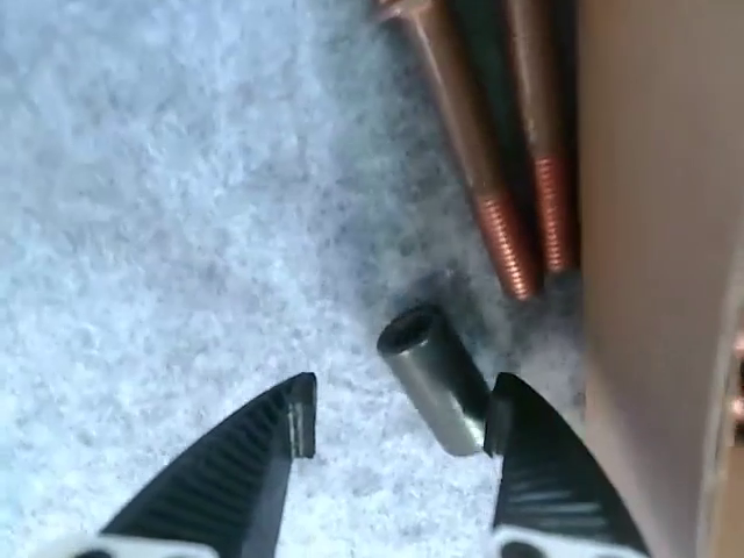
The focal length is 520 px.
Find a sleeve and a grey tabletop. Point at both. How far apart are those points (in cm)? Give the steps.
Sleeve: at (433, 377), depth ≈ 11.9 cm
Grey tabletop: at (140, 233), depth ≈ 12.5 cm
Difference across the image ≈ 7.6 cm
Depth difference = 12.5 − 11.9 = 0.6 cm
Total distance = √(difference across the image² + depth difference²) = √(7.6² + 0.6²) = 7.6 cm
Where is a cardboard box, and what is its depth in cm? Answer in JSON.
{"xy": [651, 233], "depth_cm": 7.2}
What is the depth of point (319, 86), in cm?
10.8
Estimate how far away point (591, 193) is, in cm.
10.0
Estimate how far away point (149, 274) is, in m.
0.130
